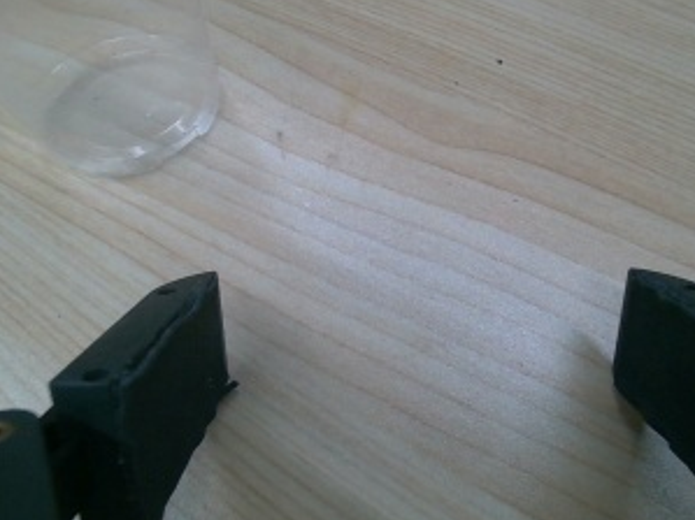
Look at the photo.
the spot at pixel 307,233 z-depth (millimeters)	123
the spot at pixel 526,258 z-depth (millimeters)	116
the spot at pixel 556,416 z-depth (millimeters)	100
the spot at pixel 254,435 z-depth (millimeters)	102
